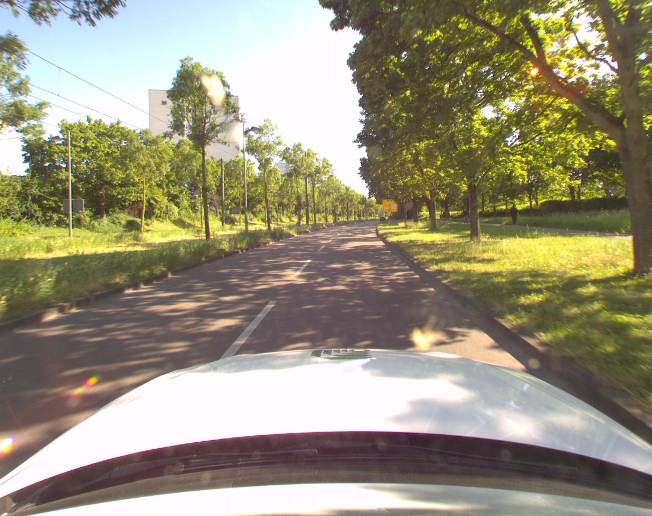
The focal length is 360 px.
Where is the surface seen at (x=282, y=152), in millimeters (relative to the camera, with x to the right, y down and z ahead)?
(-3008, -7234, 24525)

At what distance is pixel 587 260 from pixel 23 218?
142ft

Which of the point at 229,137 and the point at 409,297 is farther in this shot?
the point at 229,137

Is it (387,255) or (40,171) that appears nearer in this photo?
(387,255)

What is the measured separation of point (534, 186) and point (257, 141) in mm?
37019

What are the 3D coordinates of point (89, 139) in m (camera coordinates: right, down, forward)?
(-25.28, -12.51, 38.06)

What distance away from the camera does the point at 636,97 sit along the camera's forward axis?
6183 millimetres

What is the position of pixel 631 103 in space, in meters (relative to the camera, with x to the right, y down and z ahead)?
(5.71, -2.83, 6.27)

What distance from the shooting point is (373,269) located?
32.8 feet

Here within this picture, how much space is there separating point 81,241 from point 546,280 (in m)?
21.0

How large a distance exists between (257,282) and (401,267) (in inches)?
164

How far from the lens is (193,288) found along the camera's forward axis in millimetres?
7962

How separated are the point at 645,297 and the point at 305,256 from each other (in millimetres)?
10078

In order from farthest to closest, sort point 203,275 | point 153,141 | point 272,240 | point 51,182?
point 51,182 → point 153,141 → point 272,240 → point 203,275

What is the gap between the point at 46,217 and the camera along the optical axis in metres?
36.6

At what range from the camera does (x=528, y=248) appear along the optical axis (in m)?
11.7

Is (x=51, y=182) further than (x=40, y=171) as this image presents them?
Yes

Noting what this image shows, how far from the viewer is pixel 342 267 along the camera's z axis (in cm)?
1068

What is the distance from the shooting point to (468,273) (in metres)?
7.74

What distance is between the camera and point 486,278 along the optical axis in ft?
23.6

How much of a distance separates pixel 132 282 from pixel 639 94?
1075 centimetres

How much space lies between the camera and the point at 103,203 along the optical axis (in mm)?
41939

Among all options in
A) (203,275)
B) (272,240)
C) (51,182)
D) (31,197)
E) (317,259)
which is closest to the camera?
(203,275)
